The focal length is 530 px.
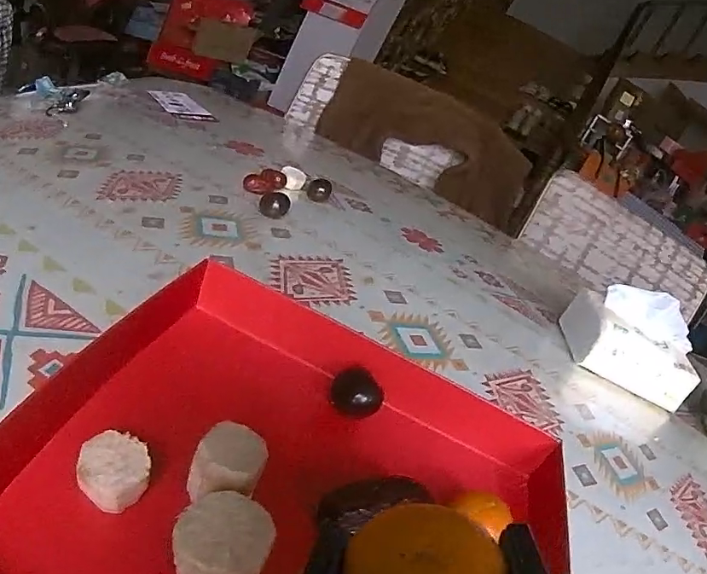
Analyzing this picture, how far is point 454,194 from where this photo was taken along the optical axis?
936 mm

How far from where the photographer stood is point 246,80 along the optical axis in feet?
8.16

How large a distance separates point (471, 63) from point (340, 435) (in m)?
3.93

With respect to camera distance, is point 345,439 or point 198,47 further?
point 198,47

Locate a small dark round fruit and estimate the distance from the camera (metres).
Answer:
[356, 393], 0.262 metres

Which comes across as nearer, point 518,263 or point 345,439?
point 345,439

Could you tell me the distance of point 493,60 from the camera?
144.35 inches

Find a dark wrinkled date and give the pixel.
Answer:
(373, 499)

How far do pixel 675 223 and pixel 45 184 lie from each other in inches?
118.09

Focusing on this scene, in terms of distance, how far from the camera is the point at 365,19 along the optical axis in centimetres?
234.3

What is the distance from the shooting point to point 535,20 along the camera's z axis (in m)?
4.11

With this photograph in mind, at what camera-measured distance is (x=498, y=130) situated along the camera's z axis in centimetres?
92.2

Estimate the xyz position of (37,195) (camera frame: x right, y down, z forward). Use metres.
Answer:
(-0.248, -0.084, 0.356)

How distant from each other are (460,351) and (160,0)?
3624 millimetres

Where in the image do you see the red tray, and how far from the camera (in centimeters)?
[224, 339], 28.5 centimeters

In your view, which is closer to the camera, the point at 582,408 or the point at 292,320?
the point at 292,320

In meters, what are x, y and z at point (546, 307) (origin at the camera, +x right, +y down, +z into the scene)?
(0.212, 0.018, 0.555)

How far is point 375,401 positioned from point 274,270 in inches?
6.07

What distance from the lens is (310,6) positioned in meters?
2.39

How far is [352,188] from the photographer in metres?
0.63
